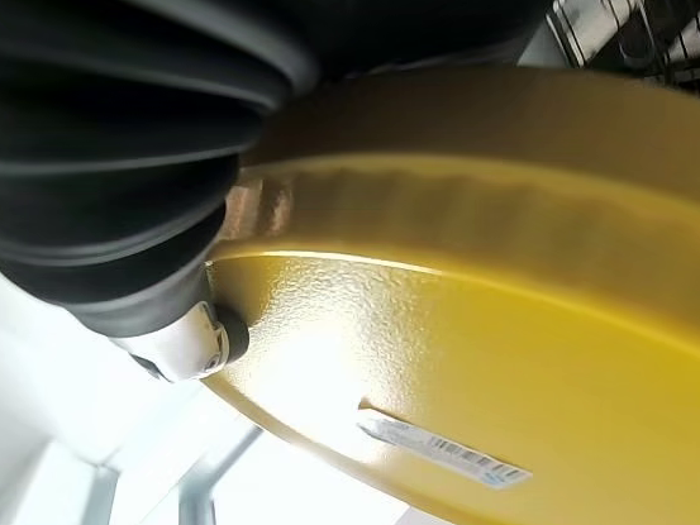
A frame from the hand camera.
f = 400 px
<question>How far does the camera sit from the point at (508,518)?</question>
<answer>19.1 centimeters</answer>
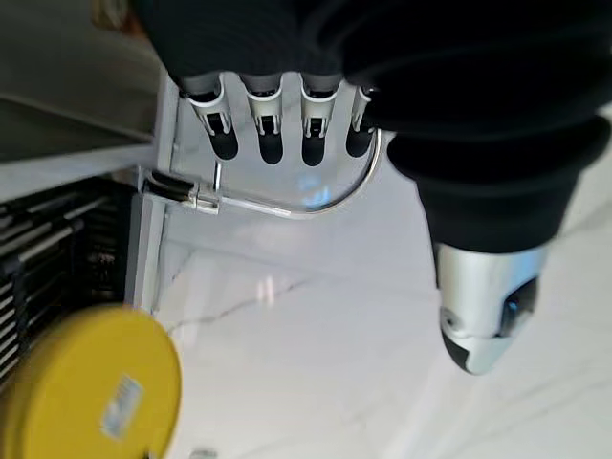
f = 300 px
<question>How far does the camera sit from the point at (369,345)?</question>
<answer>72.2 centimeters</answer>
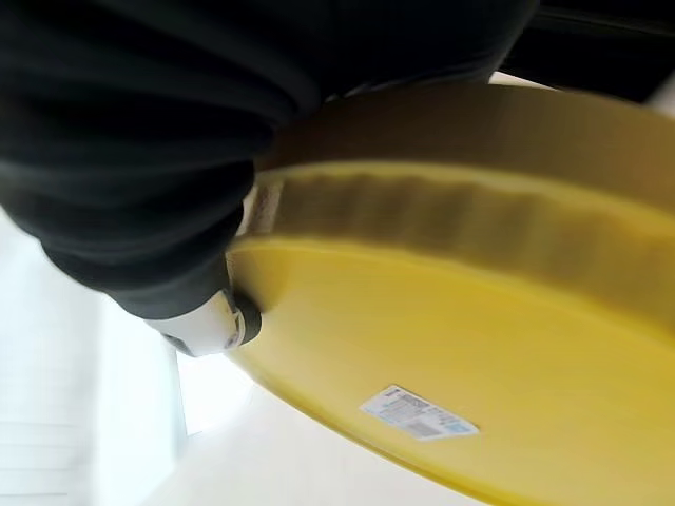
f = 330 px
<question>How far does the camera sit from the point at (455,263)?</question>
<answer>5.6 centimeters</answer>
